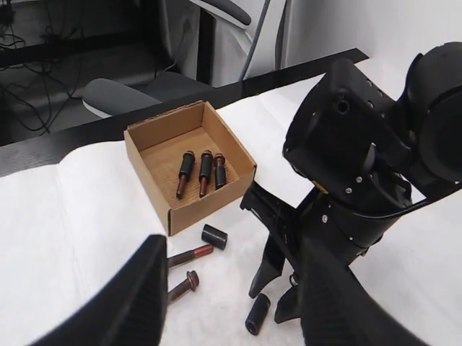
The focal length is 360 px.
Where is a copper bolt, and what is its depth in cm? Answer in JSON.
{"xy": [191, 255], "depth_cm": 39.5}
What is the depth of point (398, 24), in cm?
70.3
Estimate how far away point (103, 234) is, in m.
0.421
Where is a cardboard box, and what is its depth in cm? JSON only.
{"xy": [157, 140], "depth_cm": 53.8}
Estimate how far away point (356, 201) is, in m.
0.257
